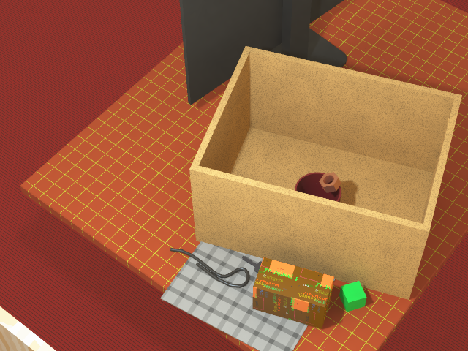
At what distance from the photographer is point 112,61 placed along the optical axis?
3.221m

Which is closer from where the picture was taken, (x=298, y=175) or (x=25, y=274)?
(x=298, y=175)

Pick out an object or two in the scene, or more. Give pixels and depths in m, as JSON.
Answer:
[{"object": "block", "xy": [352, 296], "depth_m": 1.524}]

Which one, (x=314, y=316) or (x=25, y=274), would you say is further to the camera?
(x=25, y=274)

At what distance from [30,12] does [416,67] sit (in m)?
1.937

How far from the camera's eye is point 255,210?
149.3 cm

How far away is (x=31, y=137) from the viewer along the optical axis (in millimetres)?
3012

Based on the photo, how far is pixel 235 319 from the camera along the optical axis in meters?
1.537

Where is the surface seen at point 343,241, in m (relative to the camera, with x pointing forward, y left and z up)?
(1.481, -0.183, -0.111)

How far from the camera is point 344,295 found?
153.3 cm

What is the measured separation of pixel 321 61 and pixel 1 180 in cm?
141.5

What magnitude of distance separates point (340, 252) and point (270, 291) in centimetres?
13.9

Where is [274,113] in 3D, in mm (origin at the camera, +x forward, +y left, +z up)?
(1736, -80, 122)

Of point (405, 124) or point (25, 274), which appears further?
point (25, 274)

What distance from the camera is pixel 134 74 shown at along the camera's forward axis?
318.3cm

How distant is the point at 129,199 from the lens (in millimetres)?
1696

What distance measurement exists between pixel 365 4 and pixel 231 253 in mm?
730

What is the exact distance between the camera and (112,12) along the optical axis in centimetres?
337.6
